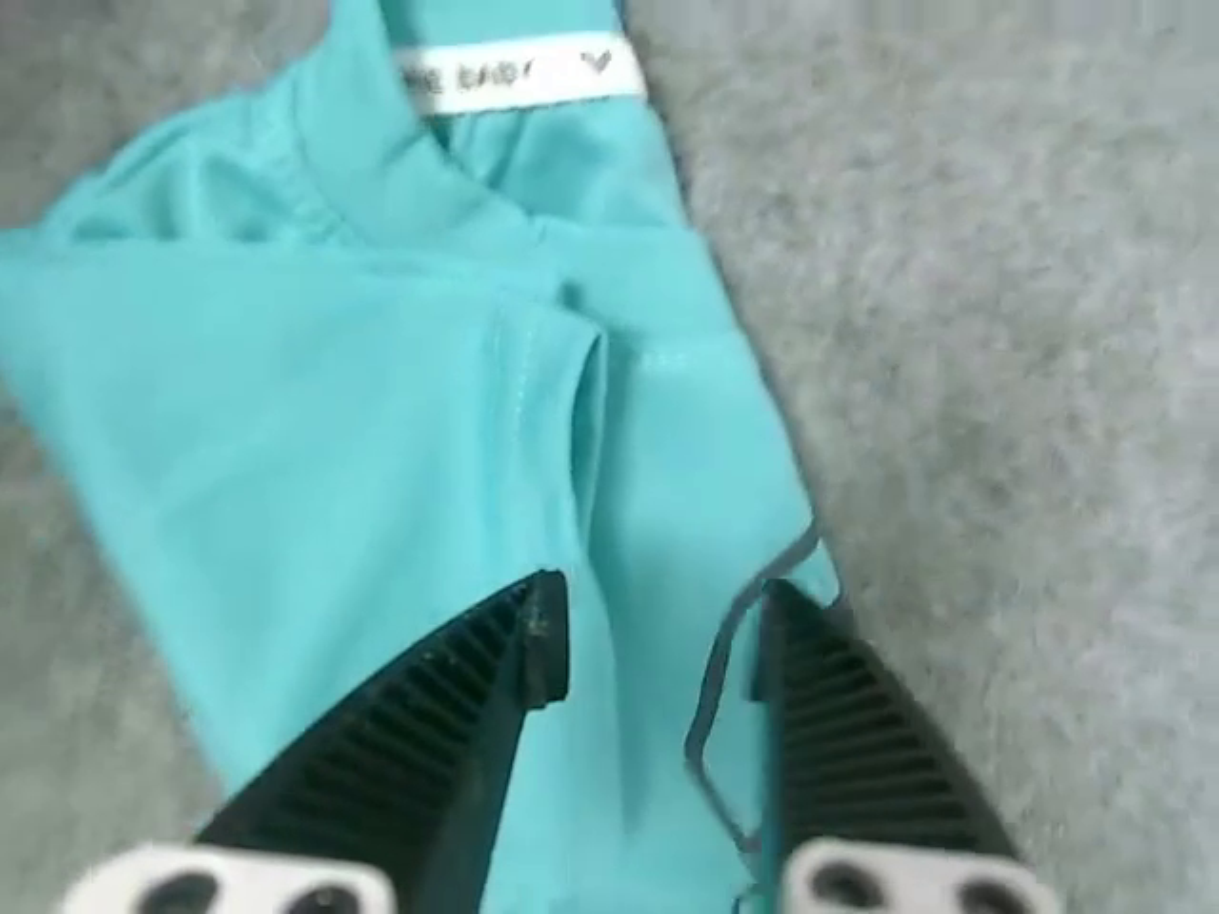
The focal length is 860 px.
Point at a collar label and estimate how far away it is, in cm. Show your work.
Location: (515, 75)
Edges: (409, 84), (636, 63)
Size in pixels = √((636 − 409)² + (84 − 63)²) = 228 px
Real size ≈ 4.2 cm
Distance = focal length × real size / size in pixels = 860 × 4.2 / 228 = 15.8 cm
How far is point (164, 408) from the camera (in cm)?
14.4
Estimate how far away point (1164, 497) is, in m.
0.20
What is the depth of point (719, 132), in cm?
16.8
